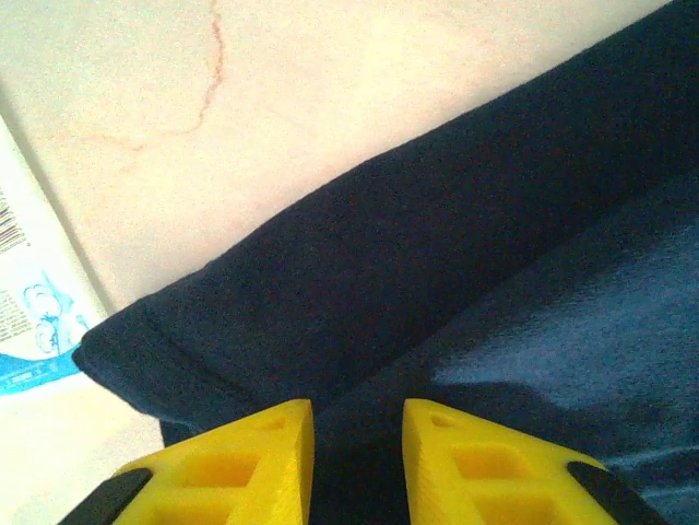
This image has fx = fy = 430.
Q: hey which is nearer the gripper tips, the navy cloth located at <459, 253> or the packet located at <27, 317>? Tell me briefly.
A: Should be the navy cloth.
